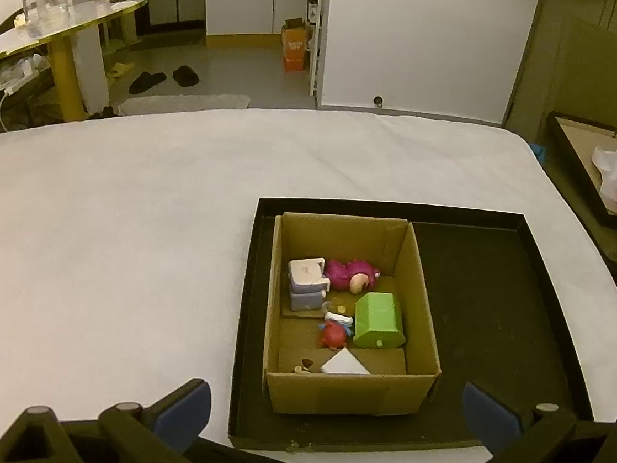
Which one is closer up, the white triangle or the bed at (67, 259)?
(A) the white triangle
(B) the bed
A

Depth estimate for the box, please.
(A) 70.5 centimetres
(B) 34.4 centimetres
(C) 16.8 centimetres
B

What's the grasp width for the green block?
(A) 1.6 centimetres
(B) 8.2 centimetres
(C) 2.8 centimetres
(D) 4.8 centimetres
D

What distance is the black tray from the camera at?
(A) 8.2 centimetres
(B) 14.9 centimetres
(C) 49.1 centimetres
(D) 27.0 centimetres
C

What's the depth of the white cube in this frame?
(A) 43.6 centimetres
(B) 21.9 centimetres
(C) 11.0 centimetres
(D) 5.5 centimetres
A

